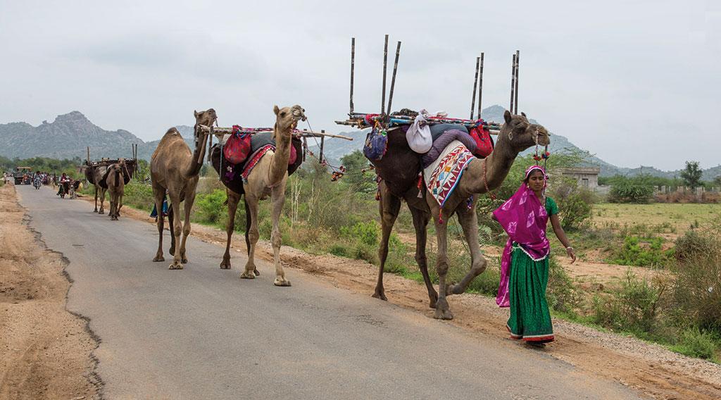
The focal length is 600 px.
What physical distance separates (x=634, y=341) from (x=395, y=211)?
372 cm

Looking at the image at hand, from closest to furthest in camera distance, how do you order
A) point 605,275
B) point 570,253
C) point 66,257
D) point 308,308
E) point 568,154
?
point 570,253
point 308,308
point 66,257
point 605,275
point 568,154

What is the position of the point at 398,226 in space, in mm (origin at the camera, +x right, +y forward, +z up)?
(1606, 25625, -1126)

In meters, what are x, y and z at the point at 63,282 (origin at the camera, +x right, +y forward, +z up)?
(-4.71, 9.55, -1.31)

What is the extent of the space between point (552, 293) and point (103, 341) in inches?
261

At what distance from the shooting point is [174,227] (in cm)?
1176

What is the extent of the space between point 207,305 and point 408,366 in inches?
135

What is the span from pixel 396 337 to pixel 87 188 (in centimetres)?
5533

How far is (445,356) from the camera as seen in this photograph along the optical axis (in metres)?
5.83

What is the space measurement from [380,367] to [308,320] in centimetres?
193

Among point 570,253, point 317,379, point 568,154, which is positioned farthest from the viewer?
point 568,154

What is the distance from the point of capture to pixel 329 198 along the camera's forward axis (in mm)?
22406

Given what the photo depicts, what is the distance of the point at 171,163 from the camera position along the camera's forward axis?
12156 mm

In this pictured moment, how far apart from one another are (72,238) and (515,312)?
506 inches

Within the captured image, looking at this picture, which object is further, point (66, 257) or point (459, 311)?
point (66, 257)

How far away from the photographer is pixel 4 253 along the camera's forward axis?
488 inches

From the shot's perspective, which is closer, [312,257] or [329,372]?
[329,372]

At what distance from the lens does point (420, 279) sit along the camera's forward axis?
11469 mm

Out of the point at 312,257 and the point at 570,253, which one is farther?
the point at 312,257

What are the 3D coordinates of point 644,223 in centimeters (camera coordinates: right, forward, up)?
(1358, 2873, -113)

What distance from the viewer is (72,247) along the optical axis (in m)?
13.7

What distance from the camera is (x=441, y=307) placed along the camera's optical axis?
7570mm

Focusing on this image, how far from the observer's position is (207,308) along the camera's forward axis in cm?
775
